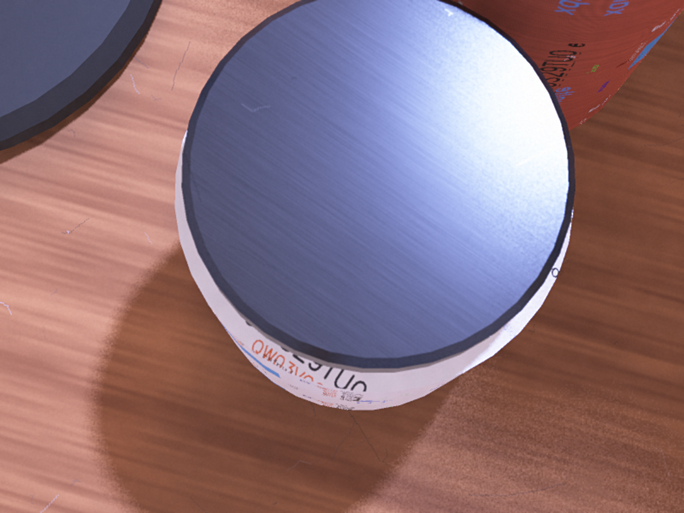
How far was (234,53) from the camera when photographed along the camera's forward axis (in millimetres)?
237

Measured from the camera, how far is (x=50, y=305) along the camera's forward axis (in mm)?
342

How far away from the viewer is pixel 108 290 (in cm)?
34.3

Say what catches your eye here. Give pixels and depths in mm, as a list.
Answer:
- jar (374, 196): 232 mm

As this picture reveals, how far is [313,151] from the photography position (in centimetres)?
23.3

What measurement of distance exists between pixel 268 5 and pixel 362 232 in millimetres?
153

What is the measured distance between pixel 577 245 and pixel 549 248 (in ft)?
0.401

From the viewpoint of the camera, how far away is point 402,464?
0.336 m

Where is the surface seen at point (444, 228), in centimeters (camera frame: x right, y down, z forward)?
(2.1, -0.6, 23.1)

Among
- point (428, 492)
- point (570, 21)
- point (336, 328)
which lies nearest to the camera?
point (336, 328)

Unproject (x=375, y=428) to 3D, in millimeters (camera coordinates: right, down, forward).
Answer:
(10, 51, 338)

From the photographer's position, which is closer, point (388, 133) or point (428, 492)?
point (388, 133)

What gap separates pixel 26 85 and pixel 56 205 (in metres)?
0.037

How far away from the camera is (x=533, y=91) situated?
0.775 ft

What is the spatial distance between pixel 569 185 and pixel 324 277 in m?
0.054

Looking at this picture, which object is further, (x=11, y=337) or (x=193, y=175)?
(x=11, y=337)

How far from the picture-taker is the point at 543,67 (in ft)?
0.926

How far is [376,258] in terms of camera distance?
0.229 m
